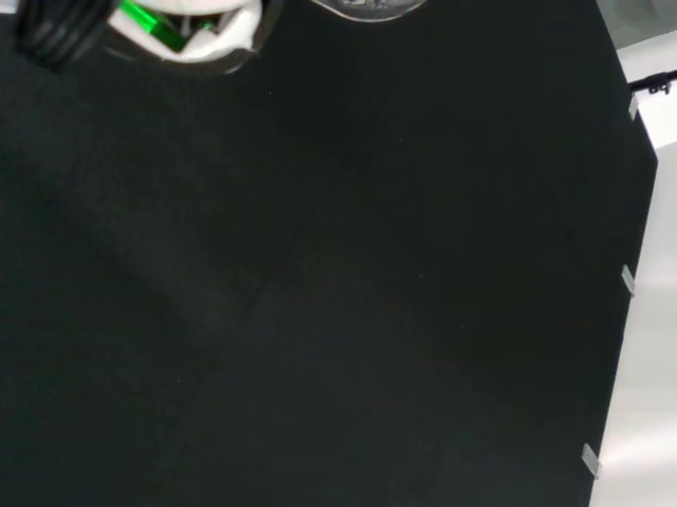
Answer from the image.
(1) What distance separates pixel x=54, y=465 from the camera? (in millimeters) No need to be exact. Number only.
Solution: 291
(2) which one closer to camera, pixel x=488, y=245 or pixel x=201, y=382?
Solution: pixel x=201, y=382
(3) At what distance from the camera does pixel x=209, y=330 appear? (in millimeters) No need to be exact. Number only.
Solution: 358
(4) What's the distance from my viewpoint to pixel x=236, y=214? (in millimeters) No need to be exact. Number only.
Solution: 380
(5) camera to pixel x=415, y=448 distance pls
(in millimeters) No need to be exact. Number only.
Solution: 482
(6) What's the distance from my viewpoint to pixel x=326, y=284? (in millimeters) No need to be exact. Number only.
Solution: 430
